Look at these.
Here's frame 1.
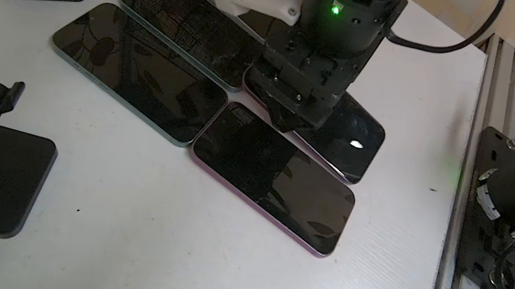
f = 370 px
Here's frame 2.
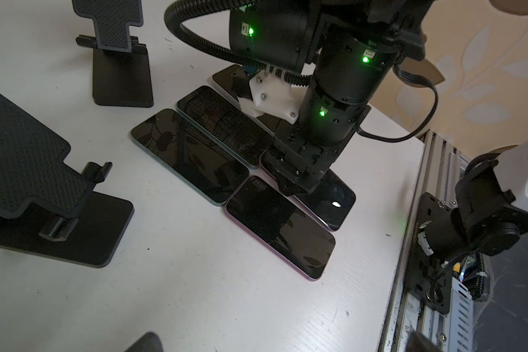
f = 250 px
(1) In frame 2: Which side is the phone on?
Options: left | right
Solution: left
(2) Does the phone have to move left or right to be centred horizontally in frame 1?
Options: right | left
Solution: right
